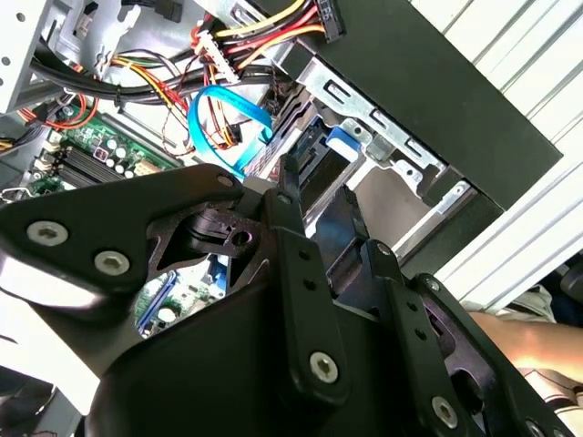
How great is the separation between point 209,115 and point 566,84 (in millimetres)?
319

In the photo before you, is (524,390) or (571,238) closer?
(524,390)

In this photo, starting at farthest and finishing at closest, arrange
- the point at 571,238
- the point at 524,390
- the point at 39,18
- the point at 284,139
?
1. the point at 571,238
2. the point at 284,139
3. the point at 39,18
4. the point at 524,390

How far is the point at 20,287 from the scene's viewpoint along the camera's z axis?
0.202ft

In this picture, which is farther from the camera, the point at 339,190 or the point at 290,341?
the point at 339,190

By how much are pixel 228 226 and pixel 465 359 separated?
0.077 meters

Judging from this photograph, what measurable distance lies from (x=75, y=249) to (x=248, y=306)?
0.117 feet

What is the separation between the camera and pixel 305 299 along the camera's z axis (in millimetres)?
78

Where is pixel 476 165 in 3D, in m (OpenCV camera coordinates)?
(0.087, -0.024, 0.166)

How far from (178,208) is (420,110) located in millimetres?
114

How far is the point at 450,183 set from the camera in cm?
17.5

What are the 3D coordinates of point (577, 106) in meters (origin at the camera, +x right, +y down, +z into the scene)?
(0.264, -0.102, 0.329)

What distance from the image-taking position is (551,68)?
1.028 ft

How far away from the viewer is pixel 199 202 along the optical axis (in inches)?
3.81

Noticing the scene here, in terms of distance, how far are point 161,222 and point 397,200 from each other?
195 mm

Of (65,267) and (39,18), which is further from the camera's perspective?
(39,18)

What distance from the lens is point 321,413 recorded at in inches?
2.37

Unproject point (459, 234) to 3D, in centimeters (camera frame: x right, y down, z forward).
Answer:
(8.6, 0.9, 18.3)

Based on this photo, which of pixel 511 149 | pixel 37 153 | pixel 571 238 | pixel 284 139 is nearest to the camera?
pixel 511 149

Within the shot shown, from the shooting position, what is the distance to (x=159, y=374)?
0.057m

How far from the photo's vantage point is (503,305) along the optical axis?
44.1cm

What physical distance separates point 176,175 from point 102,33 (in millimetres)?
196

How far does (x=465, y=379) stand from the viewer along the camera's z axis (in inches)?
3.92
